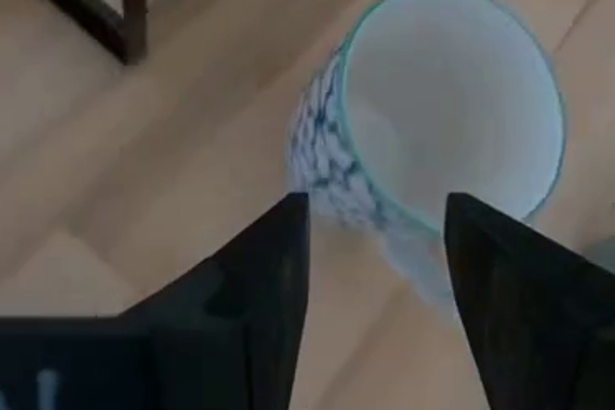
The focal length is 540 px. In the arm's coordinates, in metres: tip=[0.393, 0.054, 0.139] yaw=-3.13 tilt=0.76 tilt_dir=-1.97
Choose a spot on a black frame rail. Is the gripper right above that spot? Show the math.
Black frame rail: at (116, 27)
Where the gripper would land: (245, 275)
Gap right in the picture ~ -0.065 m
Gap up in the picture ~ 0.089 m
Picture right, in the arm's axes = (cos(yaw), sin(yaw)) = (cos(-3.13), sin(-3.13)) = (-1.000, -0.012)
Picture up, in the arm's axes = (-sin(yaw), cos(yaw)) = (0.012, -1.000)
Move = gap right * picture right + gap up * picture up = -0.065 * (-1.000, -0.012) + 0.089 * (0.012, -1.000) = (0.066, -0.088) m
New position = tip + move = (0.393, 0.054) + (0.066, -0.088) = (0.459, -0.034) m
Distance to move = sqrt(0.066**2 + (-0.088)**2) = 0.110 m
Lined up (within 0.02 m)? 0.110 >= 0.02, so no
